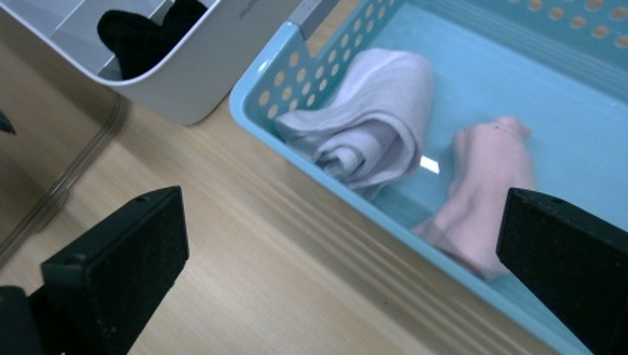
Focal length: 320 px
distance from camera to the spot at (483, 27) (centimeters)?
25.1 cm

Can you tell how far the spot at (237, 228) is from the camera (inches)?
9.5 in

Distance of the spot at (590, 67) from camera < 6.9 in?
No

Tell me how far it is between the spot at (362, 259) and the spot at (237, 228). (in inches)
3.7 in

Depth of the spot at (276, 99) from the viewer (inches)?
7.8 in

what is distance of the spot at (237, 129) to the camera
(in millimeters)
264 mm

